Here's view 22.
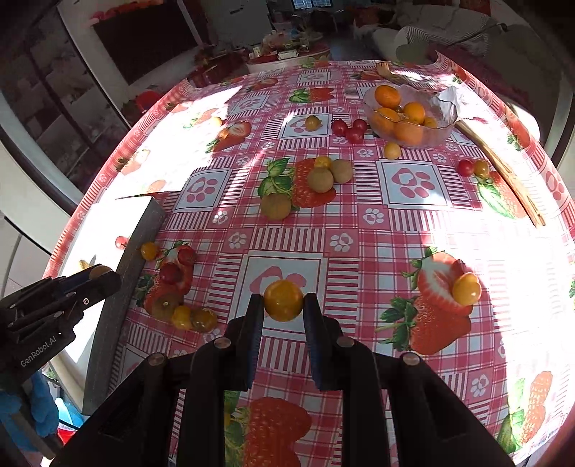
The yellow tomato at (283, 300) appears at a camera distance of 105 mm.
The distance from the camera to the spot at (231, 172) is 266 mm.
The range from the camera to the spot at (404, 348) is 126 mm.
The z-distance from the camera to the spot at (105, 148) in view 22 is 1344 mm.
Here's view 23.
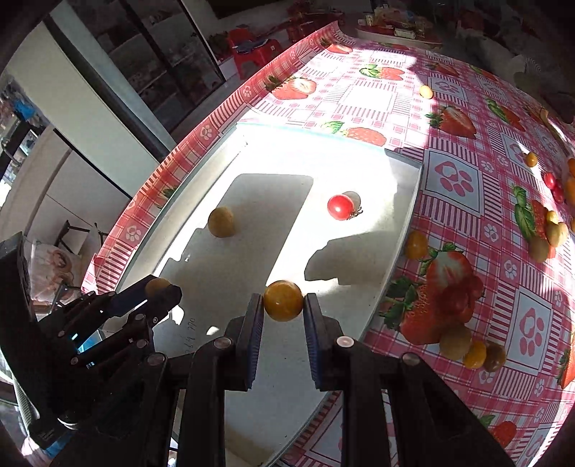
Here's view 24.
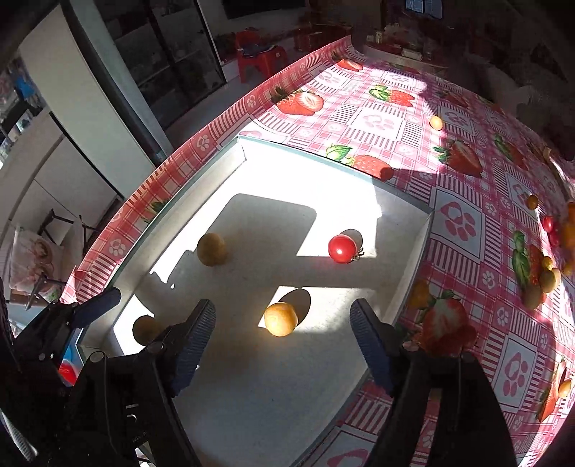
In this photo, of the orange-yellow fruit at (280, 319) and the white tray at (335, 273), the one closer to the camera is the orange-yellow fruit.
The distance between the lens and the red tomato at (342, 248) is 156 mm.
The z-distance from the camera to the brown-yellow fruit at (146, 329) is 142 mm.
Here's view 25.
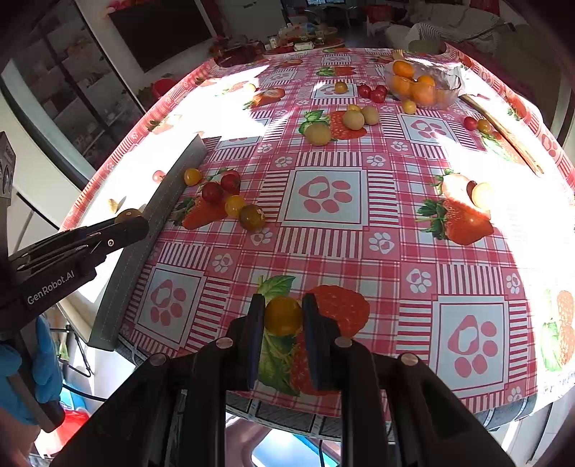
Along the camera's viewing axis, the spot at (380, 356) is 66 mm out.
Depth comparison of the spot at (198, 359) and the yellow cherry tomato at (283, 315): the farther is the yellow cherry tomato at (283, 315).
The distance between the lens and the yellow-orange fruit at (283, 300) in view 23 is 107 mm.
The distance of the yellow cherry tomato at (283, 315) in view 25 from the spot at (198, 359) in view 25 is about 50 mm.
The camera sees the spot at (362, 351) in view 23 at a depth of 68 mm.
